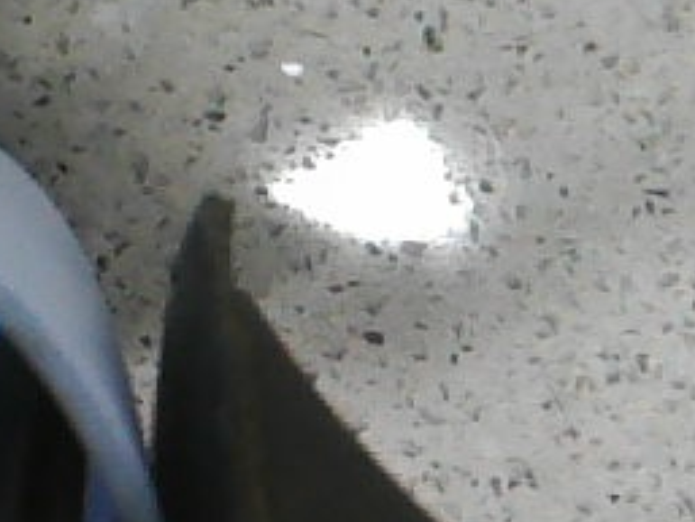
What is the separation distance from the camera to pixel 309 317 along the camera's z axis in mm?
197

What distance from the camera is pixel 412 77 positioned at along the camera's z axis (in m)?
0.19

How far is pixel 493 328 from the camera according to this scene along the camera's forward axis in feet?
0.66

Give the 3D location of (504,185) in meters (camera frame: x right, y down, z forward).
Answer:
(0.023, -0.011, 0.199)

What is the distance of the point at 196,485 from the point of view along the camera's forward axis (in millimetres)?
92

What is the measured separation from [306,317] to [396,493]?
112 millimetres

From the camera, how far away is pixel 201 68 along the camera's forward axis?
18.8 cm

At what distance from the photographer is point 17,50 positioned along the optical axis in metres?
0.18

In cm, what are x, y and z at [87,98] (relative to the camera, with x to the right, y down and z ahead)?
(-3.7, -2.3, 18.6)

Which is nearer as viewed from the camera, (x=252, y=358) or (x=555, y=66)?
(x=252, y=358)

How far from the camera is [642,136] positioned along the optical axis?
7.91 inches

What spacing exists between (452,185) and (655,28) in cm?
3.7

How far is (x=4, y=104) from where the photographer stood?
184 millimetres

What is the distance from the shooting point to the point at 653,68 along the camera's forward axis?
0.654 feet

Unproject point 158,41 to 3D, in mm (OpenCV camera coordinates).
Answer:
(-27, -31, 186)

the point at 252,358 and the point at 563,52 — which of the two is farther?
the point at 563,52

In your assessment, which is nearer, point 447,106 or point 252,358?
point 252,358

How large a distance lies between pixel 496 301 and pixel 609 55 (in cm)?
3.9

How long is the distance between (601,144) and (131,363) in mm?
75

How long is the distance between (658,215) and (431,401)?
0.04 m
